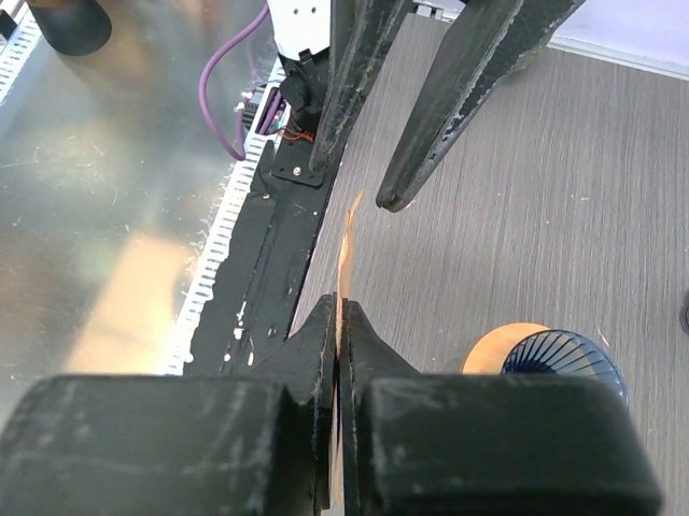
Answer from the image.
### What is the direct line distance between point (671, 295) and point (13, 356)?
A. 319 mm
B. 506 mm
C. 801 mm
C

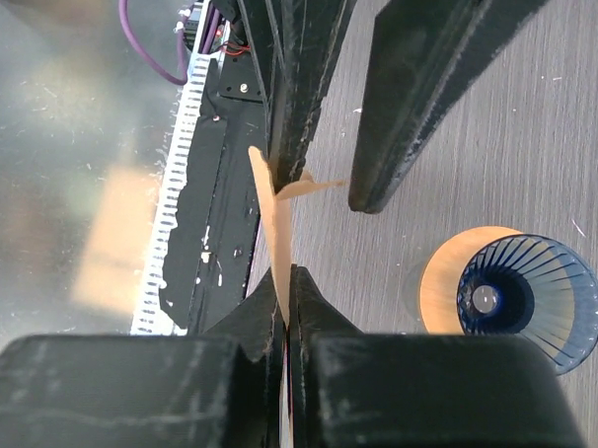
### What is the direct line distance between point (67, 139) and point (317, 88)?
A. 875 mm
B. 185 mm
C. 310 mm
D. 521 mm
D

